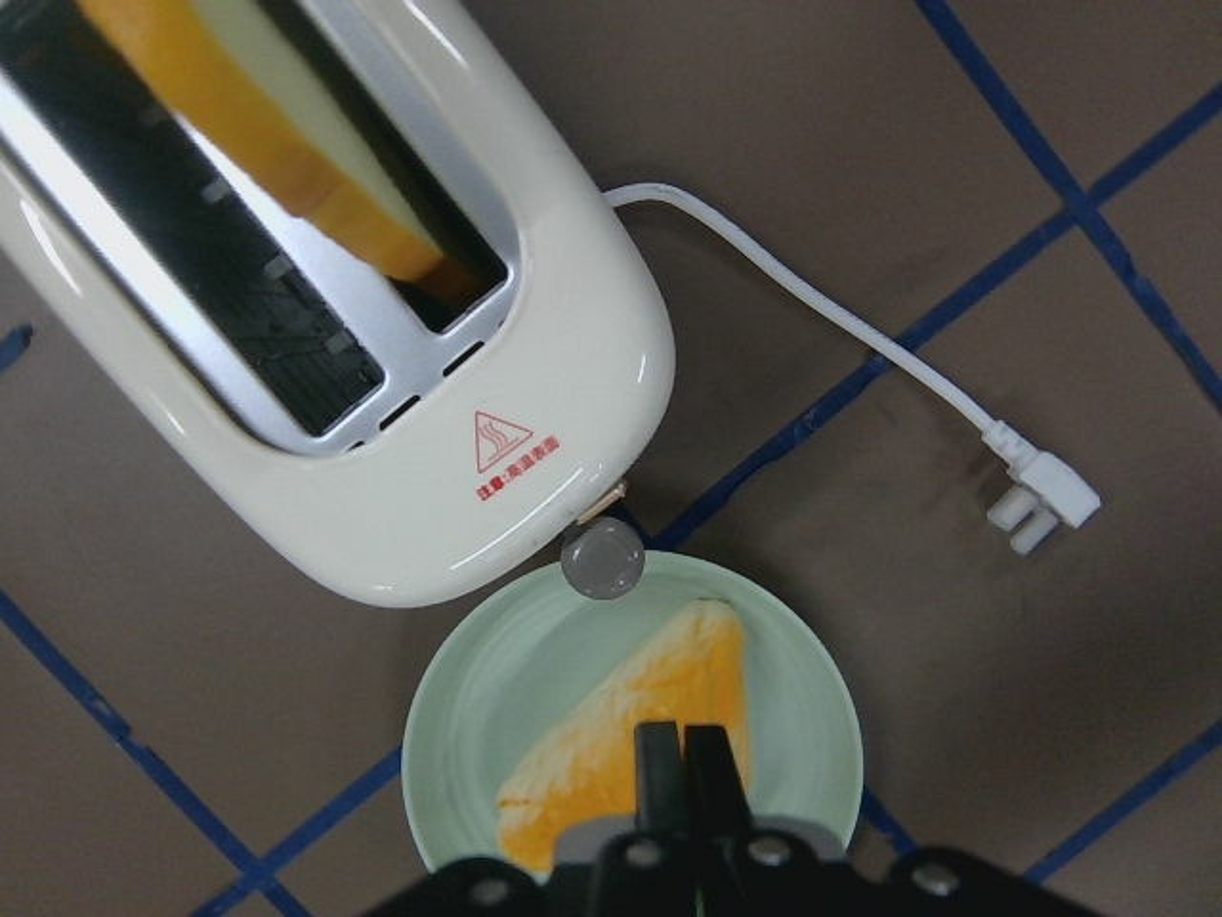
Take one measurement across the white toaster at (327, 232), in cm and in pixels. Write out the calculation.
Real size: about 12.8 cm
Edge pixels: (136, 405), (509, 69)
Size in pixels = sqrt((509 - 136)^2 + (405 - 69)^2) = 502 px
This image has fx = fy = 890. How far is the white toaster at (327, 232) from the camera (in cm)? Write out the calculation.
Distance from the camera = focal length * real size / size in pixels = 890 * 12.8 / 502 = 22.7 cm
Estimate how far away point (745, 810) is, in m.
0.127
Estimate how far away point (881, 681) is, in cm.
40.0
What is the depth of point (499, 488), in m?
0.228
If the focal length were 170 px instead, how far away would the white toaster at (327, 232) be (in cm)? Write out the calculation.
Distance from the camera = focal length * real size / size in pixels = 170 * 12.8 / 502 = 4.3 cm
